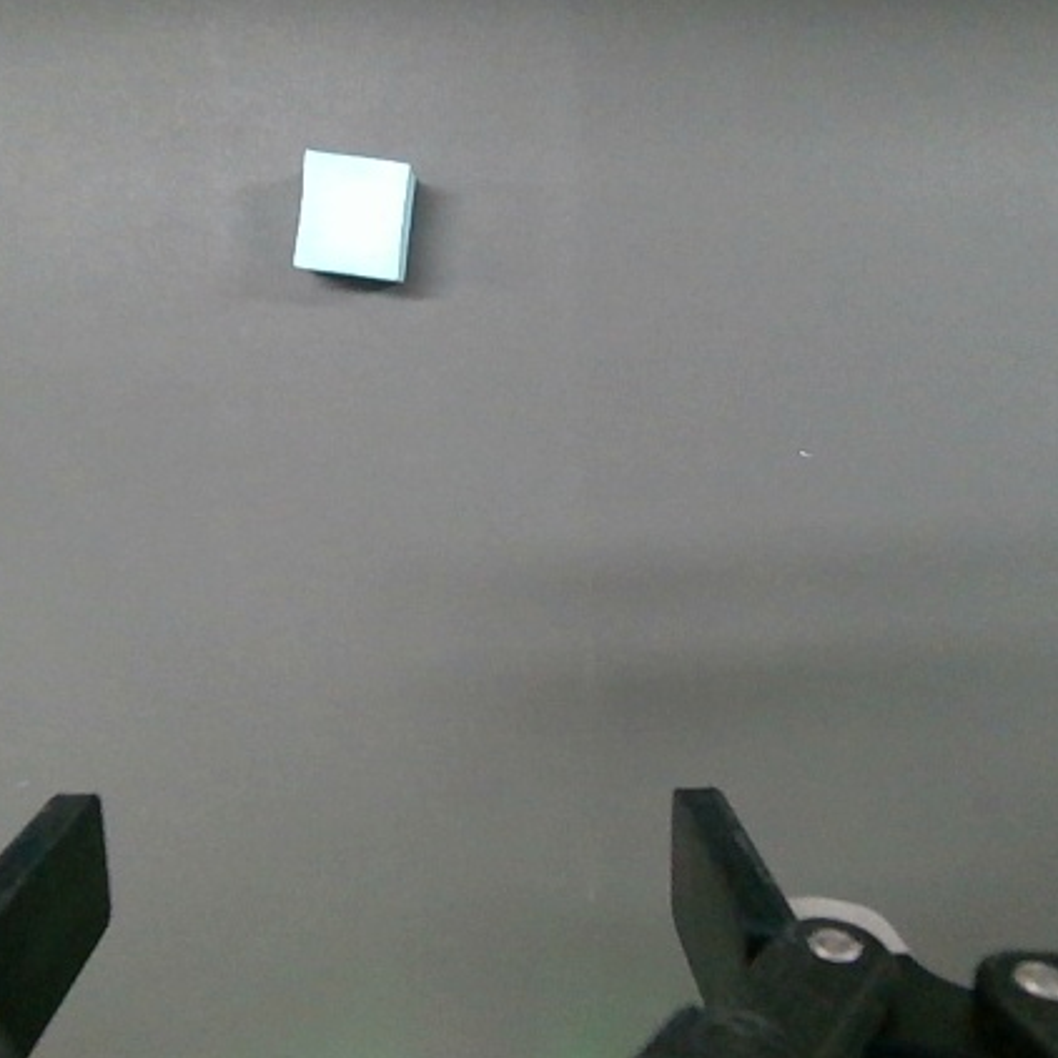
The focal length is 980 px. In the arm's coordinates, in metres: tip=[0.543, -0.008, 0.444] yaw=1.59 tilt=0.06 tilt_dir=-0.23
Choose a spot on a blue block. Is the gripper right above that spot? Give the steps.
Blue block: at (354, 226)
Going straight down, the gripper lands at: (448, 484)
Offset right in the picture ~ -0.046 m
Offset up in the picture ~ 0.151 m
Picture right, in the arm's axes = (cos(yaw), sin(yaw)) = (cos(1.59), sin(1.59)) = (-0.019, 1.000)
Picture up, in the arm's axes = (-sin(yaw), cos(yaw)) = (-1.000, -0.019)
Move = offset right * picture right + offset up * picture up = -0.046 * (-0.019, 1.000) + 0.151 * (-1.000, -0.019) = (-0.150, -0.049) m
New position = tip + move = (0.543, -0.008) + (-0.150, -0.049) = (0.393, -0.057) m
Length of the move = sqrt((-0.150)**2 + (-0.049)**2) = 0.158 m
Lined up (within 0.02 m)? 0.158 >= 0.02, so no
